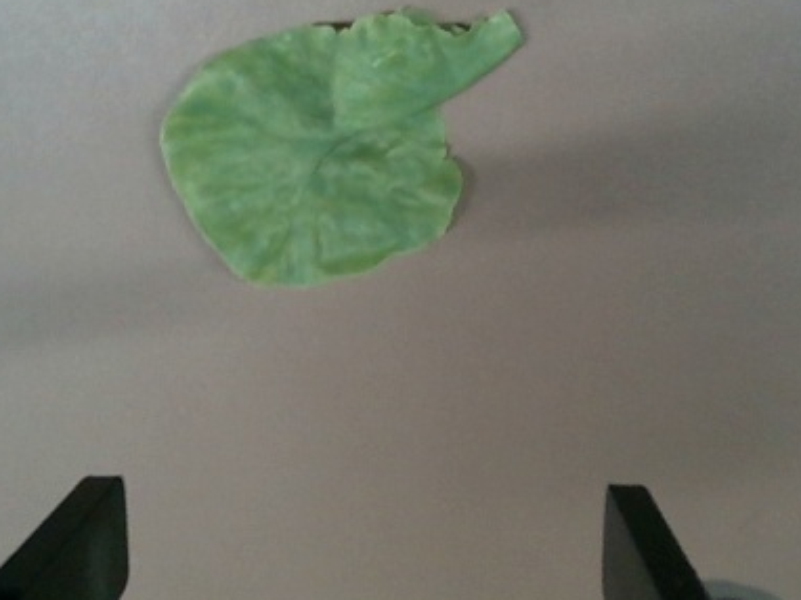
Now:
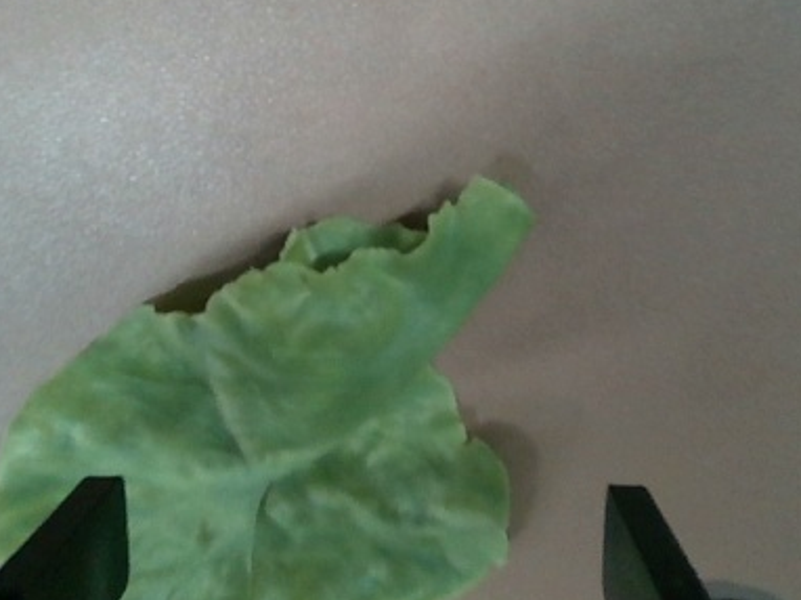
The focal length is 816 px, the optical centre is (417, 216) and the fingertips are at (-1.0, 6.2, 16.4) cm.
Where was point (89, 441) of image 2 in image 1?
[244, 89]
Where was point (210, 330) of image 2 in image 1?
[345, 38]
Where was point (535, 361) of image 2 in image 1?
[494, 128]
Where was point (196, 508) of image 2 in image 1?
[280, 155]
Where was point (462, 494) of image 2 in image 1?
[434, 186]
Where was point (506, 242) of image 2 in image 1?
[504, 50]
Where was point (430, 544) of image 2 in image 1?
[402, 218]
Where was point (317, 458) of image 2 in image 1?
[359, 144]
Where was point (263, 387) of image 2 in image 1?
[359, 82]
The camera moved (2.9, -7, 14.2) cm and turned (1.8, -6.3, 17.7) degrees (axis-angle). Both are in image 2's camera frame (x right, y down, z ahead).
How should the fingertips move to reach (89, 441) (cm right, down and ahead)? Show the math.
In image 1: (244, 89)
Lens distortion: small
Without the rotation = (244, 89) rotated by (-1.8, 6.3, -17.7) degrees = (309, 161)
Parallax in y = 161 − 441 = -280 px
Pixels from centre = 161 − 216 = -55 px
Depth = (focal length × move down − pixels from centre × move ahead) ÷ parallax = (816 × (-7) − (-55) × 14.2) ÷ (-280) = (-5712 − (-781)) ÷ (-280) = -4931 ÷ (-280) = 17.6 cm
Right of the camera = (x − centre x) × depth ÷ focal length = (89 − 417) × 17.6 ÷ 816 = -7.1 cm
Down from the camera = (y − centre y) × depth ÷ focal length = (441 − 216) × 17.6 ÷ 816 = 4.9 cm
From the fingertips = (right, down, depth) − fingertips = (-7.1, 4.9, 17.6) − (-1.0, 6.2, 16.4) = (-6.1, -1.3, 1.2) cm
Would closing now pinch that exact spot? no
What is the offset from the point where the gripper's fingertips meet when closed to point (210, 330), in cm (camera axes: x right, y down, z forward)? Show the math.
In image 1: (345, 38)
Lens distortion: small
Without the rotation = (345, 38) rotated by (-1.8, 6.3, -17.7) degrees = (388, 82)
Parallax in y = 82 − 330 = -248 px
Pixels from centre = 82 − 216 = -134 px
Depth = (focal length × move down − pixels from centre × move ahead) ÷ parallax = (816 × (-7) − (-134) × 14.2) ÷ (-248) = (-5712 − (-1902.8)) ÷ (-248) = -3809.2 ÷ (-248) = 15.4 cm
Right of the camera = (x − centre x) × depth ÷ focal length = (210 − 417) × 15.4 ÷ 816 = -3.9 cm
Down from the camera = (y − centre y) × depth ÷ focal length = (330 − 216) × 15.4 ÷ 816 = 2.2 cm
From the fingertips = (right, down, depth) − fingertips = (-3.9, 2.2, 15.4) − (-1.0, 6.2, 16.4) = (-2.9, -4.0, -1.0) cm
Would closing now pinch that exact spot? no
